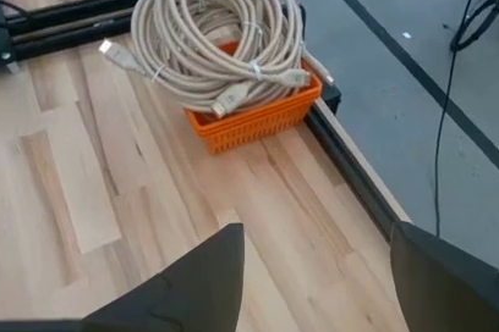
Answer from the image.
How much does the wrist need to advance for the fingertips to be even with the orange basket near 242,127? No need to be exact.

roughly 34 cm

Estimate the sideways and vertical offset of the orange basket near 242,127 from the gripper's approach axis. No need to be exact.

6 cm to the left; 5 cm down

